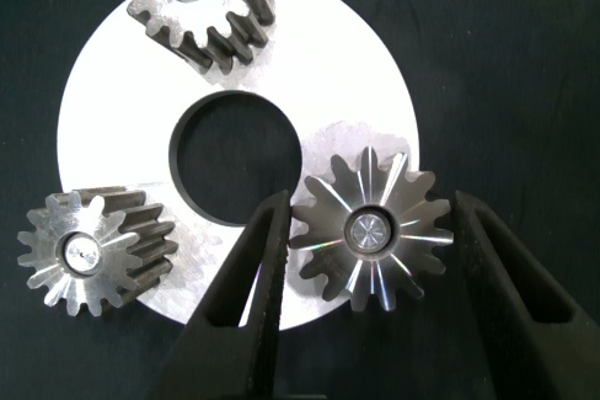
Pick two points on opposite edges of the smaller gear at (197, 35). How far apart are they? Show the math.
Real size ≈ 3.8 cm
Edge pixels: (148, 35), (266, 35)
Size in pixels = 266 − 148 = 118 px
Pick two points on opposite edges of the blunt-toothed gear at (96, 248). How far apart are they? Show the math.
Real size ≈ 3.9 cm
Edge pixels: (87, 190), (106, 304)
Size in pixels = √((106 − 87)² + (304 − 190)²) = 116 px
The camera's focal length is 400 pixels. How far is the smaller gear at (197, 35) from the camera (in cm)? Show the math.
Depth = focal length × real size / size in pixels = 400 × 3.8 / 118 = 12.9 cm
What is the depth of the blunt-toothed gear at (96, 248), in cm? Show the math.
Depth = focal length × real size / size in pixels = 400 × 3.9 / 116 = 13.4 cm
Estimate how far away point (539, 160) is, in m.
0.15
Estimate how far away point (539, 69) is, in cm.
14.8
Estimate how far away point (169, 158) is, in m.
0.15
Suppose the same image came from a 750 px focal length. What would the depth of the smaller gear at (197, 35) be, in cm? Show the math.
Depth = focal length × real size / size in pixels = 750 × 3.8 / 118 = 24.2 cm
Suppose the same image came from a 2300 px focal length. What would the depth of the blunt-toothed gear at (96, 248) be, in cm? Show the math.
Depth = focal length × real size / size in pixels = 2300 × 3.9 / 116 = 77.3 cm
